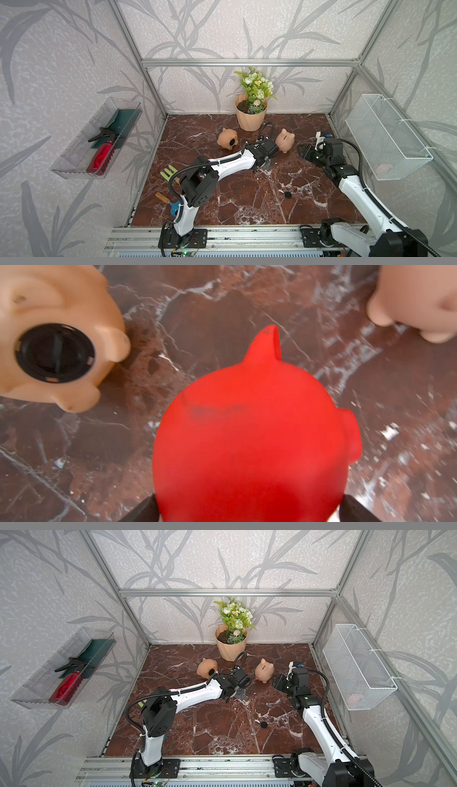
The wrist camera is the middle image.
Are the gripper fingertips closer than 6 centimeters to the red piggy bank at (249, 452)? Yes.
